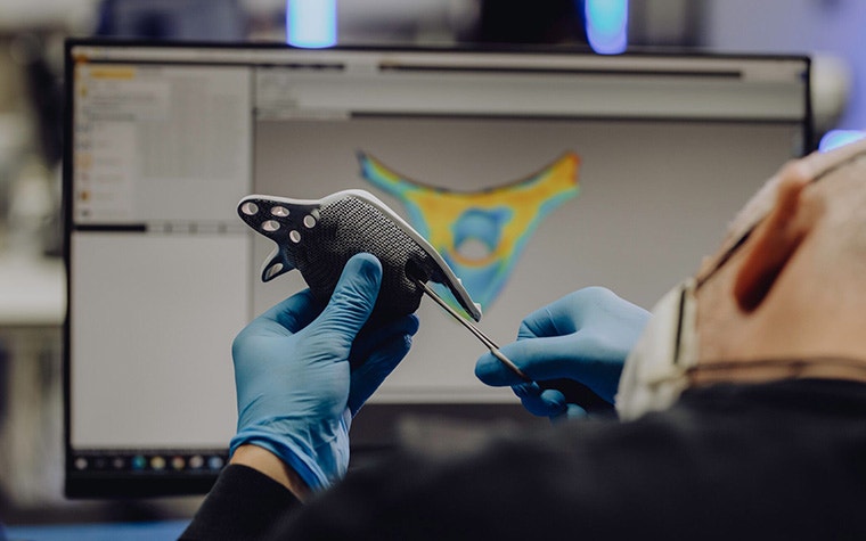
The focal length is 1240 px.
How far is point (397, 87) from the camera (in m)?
0.80
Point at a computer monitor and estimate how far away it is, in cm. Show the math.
Location: (400, 142)
Edges: (70, 285), (805, 103)
Span in pixels = sqrt((805 - 70)^2 + (285 - 103)^2) = 757 px
True span ≈ 48.8 cm
Depth = focal length * true span / span in pixels = 1240 * 48.8 / 757 = 79.9 cm
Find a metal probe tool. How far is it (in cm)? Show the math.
Location: (561, 385)
Edges: (415, 280), (609, 412)
Span in pixels = sqrt((609 - 415)^2 + (412 - 280)^2) = 235 px
True span ≈ 12.6 cm
Depth = focal length * true span / span in pixels = 1240 * 12.6 / 235 = 66.5 cm
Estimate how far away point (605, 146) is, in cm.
80.7
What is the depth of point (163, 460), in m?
0.79
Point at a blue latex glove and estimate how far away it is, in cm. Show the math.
Location: (315, 373)
Edges: (274, 452), (376, 259)
Span in pixels = sqrt((376 - 274)^2 + (452 - 259)^2) = 218 px
True span ≈ 11.3 cm
Depth = focal length * true span / span in pixels = 1240 * 11.3 / 218 = 64.3 cm
